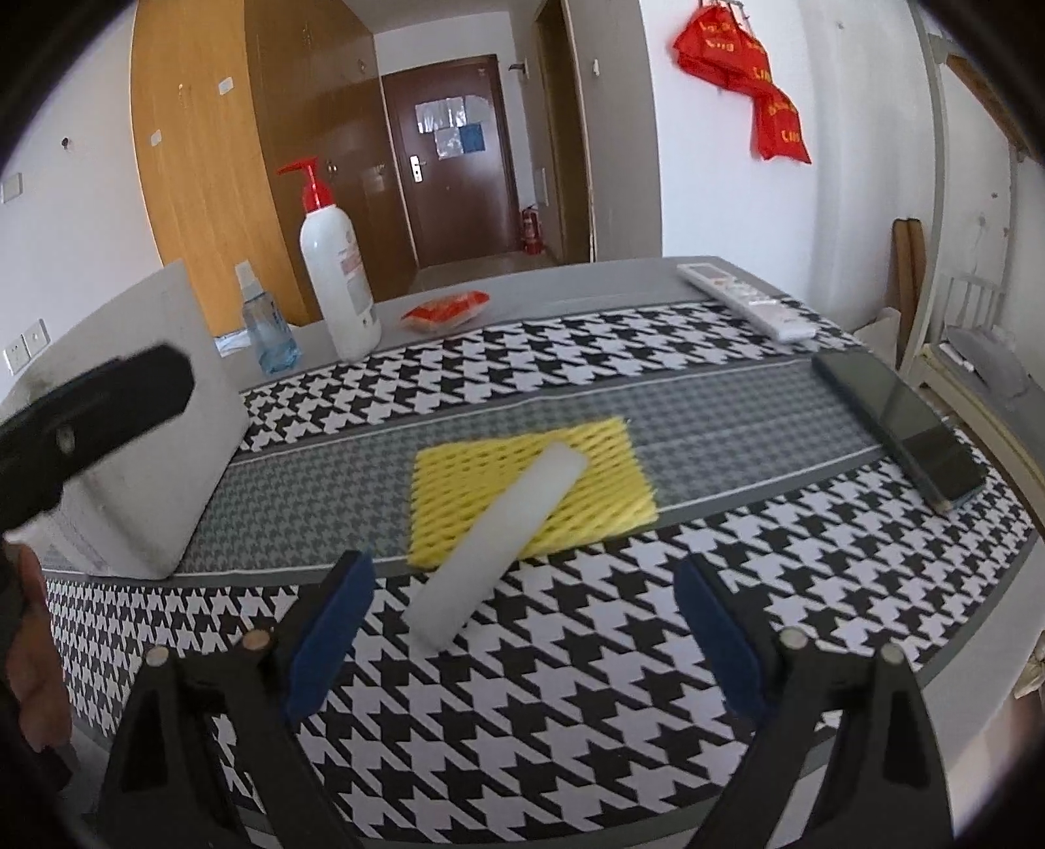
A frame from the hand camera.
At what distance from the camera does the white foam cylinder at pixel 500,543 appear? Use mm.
Around 156 mm.
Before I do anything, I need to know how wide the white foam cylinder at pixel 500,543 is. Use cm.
Around 2.2 cm.
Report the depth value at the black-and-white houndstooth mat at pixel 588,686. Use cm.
Around 12.1 cm.
